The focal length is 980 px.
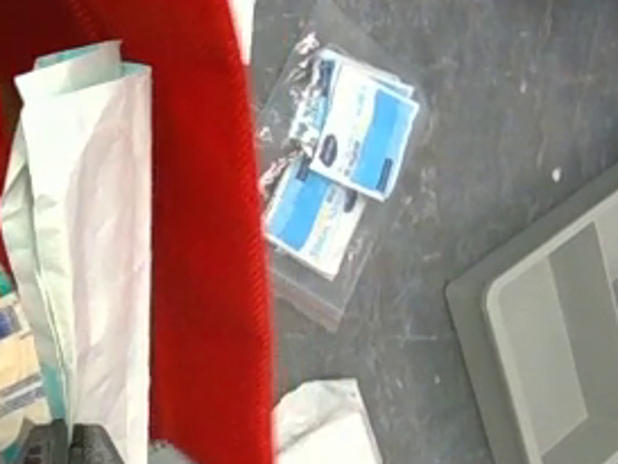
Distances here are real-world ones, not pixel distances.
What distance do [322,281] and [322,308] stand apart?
13 millimetres

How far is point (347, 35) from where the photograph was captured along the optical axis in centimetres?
47.6

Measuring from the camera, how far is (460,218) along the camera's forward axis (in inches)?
21.27

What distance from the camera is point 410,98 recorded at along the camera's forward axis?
49.5 cm

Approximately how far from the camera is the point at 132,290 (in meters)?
0.144

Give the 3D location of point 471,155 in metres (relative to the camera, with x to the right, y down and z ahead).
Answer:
(0.079, -0.038, 0.542)

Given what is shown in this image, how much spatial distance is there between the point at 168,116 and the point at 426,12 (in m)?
0.383

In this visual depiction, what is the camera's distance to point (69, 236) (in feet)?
0.423

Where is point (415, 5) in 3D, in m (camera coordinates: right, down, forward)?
(0.047, -0.108, 0.510)

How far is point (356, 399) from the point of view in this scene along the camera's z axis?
491 millimetres

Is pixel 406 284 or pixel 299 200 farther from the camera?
pixel 406 284

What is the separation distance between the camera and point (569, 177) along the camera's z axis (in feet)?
1.954

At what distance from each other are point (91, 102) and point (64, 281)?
0.080 feet

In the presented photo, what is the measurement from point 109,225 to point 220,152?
22mm

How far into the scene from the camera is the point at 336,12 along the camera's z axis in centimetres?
46.8

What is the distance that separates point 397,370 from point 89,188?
399 mm

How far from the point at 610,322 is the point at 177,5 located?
479 mm

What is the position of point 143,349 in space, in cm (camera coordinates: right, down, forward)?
(-2.6, 1.8, 15.0)

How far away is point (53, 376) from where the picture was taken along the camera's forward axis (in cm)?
14.0
